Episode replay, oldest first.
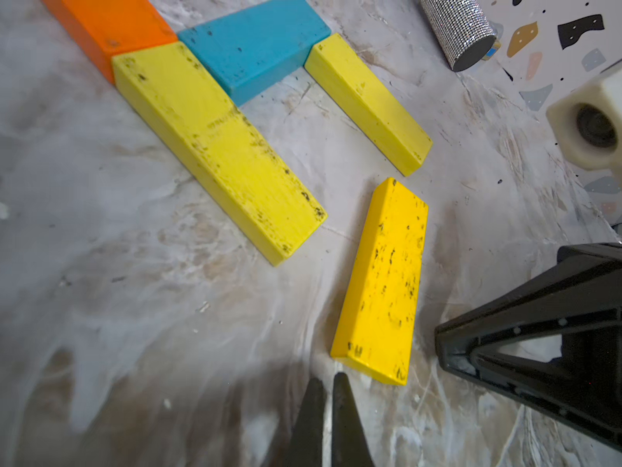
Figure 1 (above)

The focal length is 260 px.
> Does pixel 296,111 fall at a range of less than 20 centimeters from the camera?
Yes
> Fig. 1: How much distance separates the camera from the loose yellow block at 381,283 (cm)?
11.2 centimeters
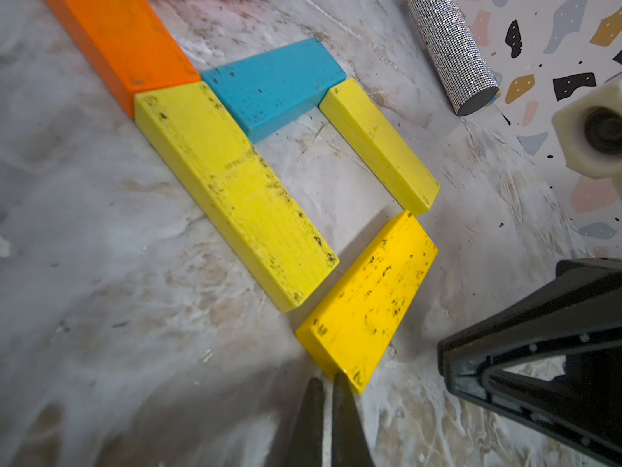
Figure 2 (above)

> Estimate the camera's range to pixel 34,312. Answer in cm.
7.1 centimeters
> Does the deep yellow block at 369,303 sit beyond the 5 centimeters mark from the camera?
Yes
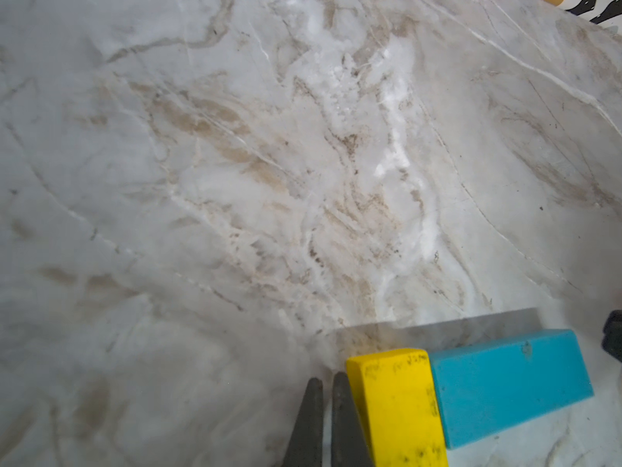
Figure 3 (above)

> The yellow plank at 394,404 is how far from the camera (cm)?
9.0 centimeters
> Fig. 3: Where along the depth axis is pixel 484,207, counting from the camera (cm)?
15.4 centimeters
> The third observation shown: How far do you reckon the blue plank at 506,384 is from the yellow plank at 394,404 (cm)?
5.4 centimeters
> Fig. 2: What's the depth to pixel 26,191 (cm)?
8.0 centimeters
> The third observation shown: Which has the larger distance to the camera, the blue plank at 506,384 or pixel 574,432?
Pixel 574,432
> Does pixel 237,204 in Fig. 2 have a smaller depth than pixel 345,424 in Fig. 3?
No
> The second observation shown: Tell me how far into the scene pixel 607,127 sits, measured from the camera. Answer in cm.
9.6 centimeters
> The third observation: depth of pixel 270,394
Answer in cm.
9.3 centimeters
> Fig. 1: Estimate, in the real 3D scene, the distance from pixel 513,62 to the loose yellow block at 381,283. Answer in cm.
47.7 centimeters
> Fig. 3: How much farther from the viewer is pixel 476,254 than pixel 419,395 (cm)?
4.7 centimeters
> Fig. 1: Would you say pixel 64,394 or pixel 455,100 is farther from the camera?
Pixel 455,100
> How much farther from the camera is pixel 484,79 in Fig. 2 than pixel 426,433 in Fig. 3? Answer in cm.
15.7 centimeters
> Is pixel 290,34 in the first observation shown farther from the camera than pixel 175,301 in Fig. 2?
Yes
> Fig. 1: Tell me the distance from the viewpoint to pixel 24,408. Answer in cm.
6.6 centimeters
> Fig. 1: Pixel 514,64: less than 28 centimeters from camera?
No
